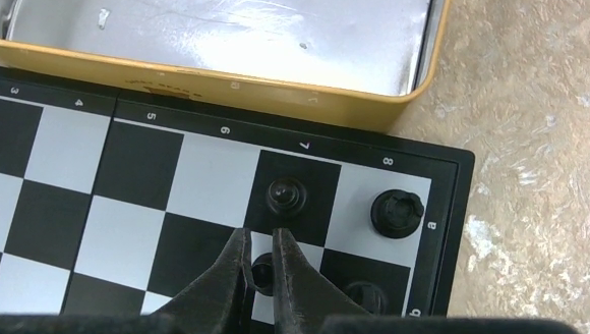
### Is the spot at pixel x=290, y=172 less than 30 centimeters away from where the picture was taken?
Yes.

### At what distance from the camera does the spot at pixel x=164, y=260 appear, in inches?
It's 6.5 inches away.

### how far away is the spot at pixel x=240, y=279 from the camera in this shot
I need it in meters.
0.098 meters from the camera.

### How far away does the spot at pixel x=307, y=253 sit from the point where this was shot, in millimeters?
The camera is 163 millimeters from the spot at pixel x=307, y=253.

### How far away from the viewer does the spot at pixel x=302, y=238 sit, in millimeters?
164 millimeters.

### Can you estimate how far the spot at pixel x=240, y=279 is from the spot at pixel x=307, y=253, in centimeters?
I get 6.7 centimeters.

